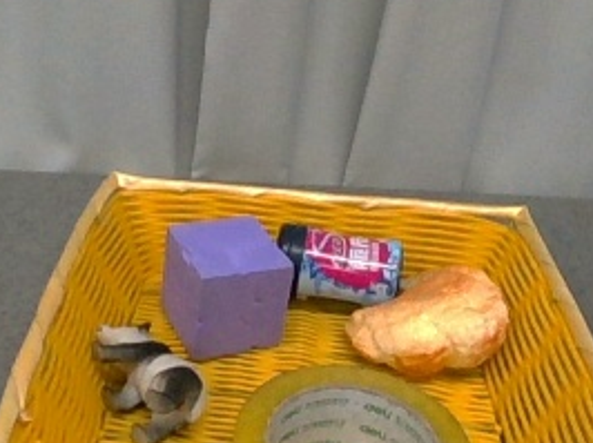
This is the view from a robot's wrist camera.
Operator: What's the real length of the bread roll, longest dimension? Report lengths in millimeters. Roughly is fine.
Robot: Around 87 millimetres
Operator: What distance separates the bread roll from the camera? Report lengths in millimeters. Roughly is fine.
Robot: Around 494 millimetres
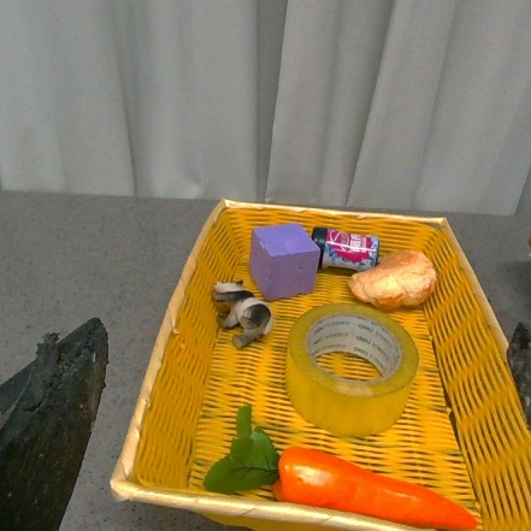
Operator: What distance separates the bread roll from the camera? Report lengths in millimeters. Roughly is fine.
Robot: Around 494 millimetres
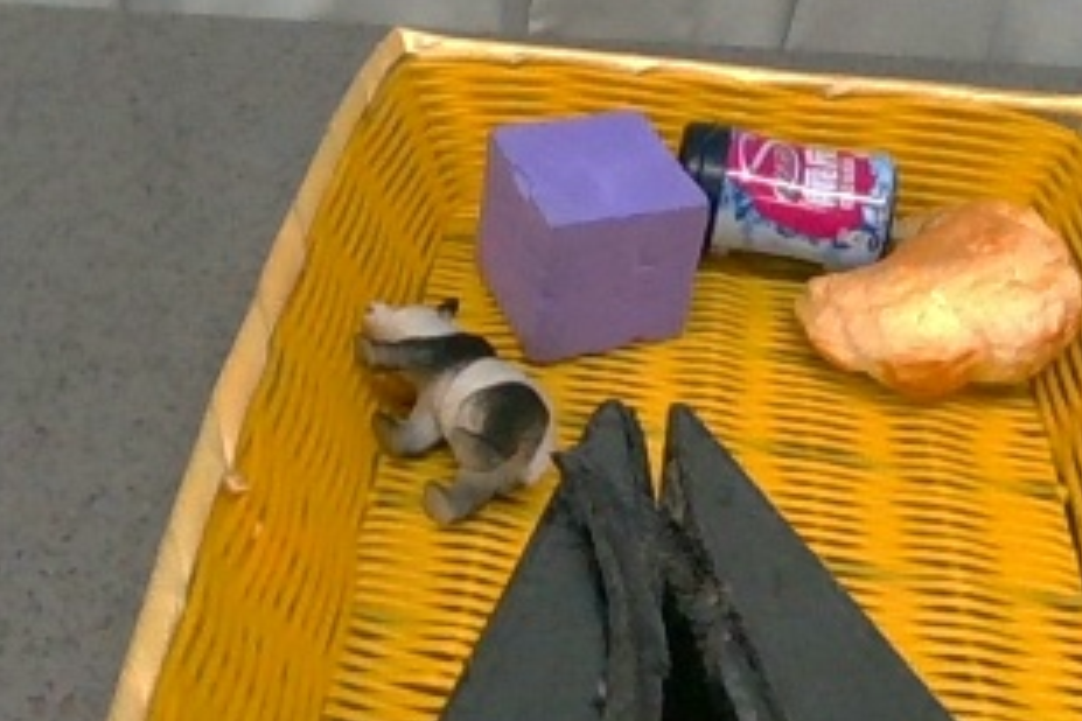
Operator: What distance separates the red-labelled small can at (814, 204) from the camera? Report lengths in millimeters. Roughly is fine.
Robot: Around 496 millimetres
